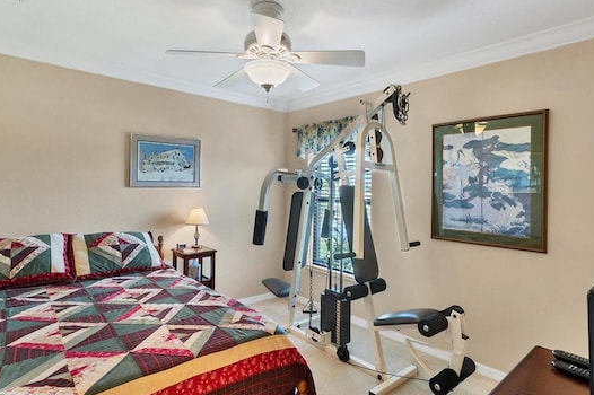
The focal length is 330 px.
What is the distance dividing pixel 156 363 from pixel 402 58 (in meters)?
2.71

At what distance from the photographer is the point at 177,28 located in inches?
88.2

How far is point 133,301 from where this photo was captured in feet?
6.72

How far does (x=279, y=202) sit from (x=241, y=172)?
27.1 inches

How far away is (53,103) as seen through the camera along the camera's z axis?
9.06 feet

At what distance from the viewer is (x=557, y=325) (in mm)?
2211

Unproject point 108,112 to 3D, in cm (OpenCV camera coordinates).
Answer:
(-173, -79, 303)

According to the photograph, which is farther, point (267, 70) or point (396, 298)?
point (396, 298)

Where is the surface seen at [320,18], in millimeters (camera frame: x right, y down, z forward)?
(149, -1148, 2064)

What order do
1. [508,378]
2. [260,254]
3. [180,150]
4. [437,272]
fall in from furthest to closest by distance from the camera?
[260,254], [180,150], [437,272], [508,378]

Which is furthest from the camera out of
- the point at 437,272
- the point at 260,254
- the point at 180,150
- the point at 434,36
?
the point at 260,254

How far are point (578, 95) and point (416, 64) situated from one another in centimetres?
119

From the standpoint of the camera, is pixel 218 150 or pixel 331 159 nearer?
pixel 331 159

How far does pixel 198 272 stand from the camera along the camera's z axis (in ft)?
11.0

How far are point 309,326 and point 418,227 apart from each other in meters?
1.33

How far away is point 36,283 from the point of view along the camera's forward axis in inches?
92.1

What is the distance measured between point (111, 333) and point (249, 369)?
697 mm

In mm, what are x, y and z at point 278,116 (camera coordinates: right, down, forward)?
(-240, -1056, 4256)

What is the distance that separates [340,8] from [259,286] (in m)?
3.24

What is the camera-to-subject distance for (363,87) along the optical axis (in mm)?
3311

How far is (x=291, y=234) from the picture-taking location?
3.17 m

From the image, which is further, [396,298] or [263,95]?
[263,95]

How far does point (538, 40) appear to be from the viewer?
2.21m
